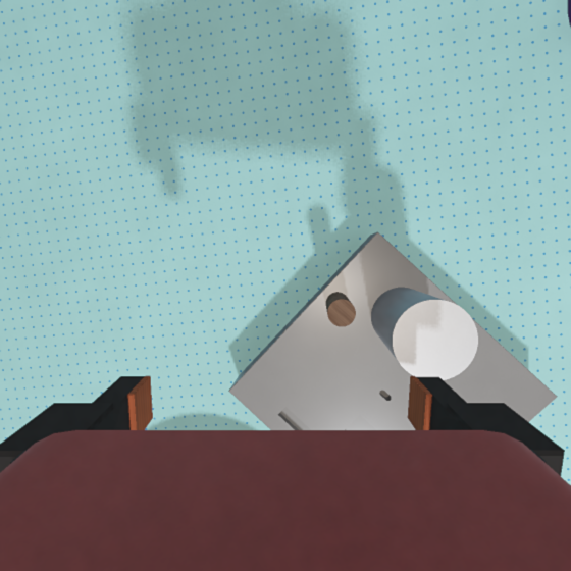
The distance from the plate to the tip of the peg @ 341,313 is 4.0 centimetres.
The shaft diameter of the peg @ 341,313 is 1.5 centimetres.
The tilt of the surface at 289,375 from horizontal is 0 deg.
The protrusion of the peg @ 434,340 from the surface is 6.5 centimetres.
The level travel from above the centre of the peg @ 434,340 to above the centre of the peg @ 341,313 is 4.2 centimetres.
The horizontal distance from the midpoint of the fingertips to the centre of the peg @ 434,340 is 7.1 centimetres.
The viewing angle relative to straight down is 7 deg.
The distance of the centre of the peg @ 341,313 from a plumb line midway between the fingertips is 3.9 centimetres.
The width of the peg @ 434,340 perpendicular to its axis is 3.8 centimetres.
